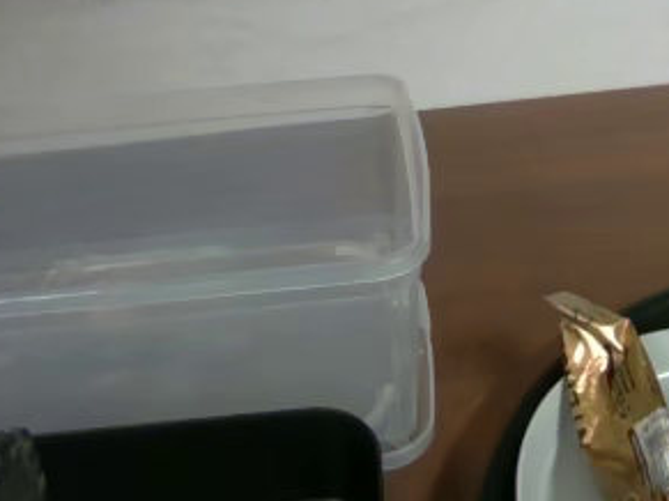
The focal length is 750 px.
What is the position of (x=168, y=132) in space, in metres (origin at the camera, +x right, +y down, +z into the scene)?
(-0.093, -0.068, 0.435)

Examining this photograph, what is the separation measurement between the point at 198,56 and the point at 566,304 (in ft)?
1.300

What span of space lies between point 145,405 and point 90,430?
2.7 centimetres

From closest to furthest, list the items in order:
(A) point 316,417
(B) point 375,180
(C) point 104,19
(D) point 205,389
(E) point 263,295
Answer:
(E) point 263,295 < (A) point 316,417 < (D) point 205,389 < (B) point 375,180 < (C) point 104,19

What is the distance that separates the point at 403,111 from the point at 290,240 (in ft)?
0.418

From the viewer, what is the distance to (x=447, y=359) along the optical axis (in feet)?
1.210

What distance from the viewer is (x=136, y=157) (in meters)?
0.442

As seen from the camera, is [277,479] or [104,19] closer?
[277,479]

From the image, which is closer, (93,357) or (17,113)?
(93,357)

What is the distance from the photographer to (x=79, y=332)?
282 millimetres

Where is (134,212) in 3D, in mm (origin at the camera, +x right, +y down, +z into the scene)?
(-118, -23, 459)

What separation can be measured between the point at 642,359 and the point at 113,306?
7.88 inches

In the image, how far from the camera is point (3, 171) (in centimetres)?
44.8

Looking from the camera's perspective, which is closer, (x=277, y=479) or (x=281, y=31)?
(x=277, y=479)

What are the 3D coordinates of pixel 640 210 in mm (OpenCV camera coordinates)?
(195, -25, 459)

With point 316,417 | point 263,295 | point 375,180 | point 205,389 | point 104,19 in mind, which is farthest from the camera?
point 104,19

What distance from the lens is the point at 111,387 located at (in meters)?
0.311

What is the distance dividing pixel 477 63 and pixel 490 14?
0.137 feet

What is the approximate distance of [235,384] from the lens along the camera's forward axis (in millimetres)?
308

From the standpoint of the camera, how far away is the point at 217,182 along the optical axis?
447 millimetres

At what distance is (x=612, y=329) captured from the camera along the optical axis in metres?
0.296

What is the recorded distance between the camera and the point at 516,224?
461 millimetres

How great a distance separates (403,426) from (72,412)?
0.449 feet
